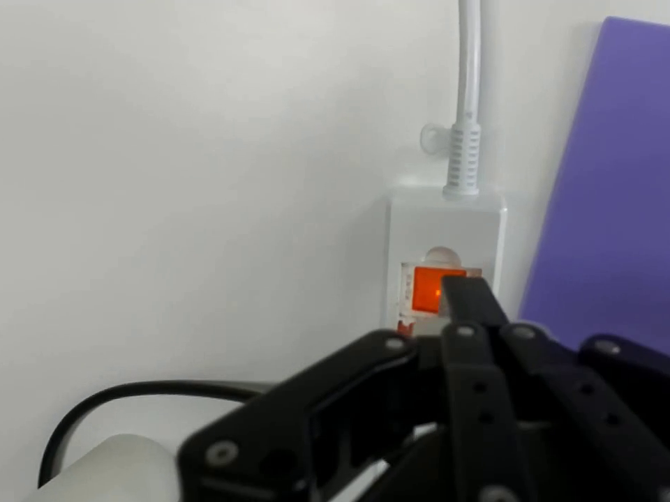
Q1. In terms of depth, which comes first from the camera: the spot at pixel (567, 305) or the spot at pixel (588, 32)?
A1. spot at pixel (588, 32)

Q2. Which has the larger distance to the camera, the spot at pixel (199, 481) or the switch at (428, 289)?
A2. switch at (428, 289)

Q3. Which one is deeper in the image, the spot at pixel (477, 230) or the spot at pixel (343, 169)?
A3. spot at pixel (343, 169)

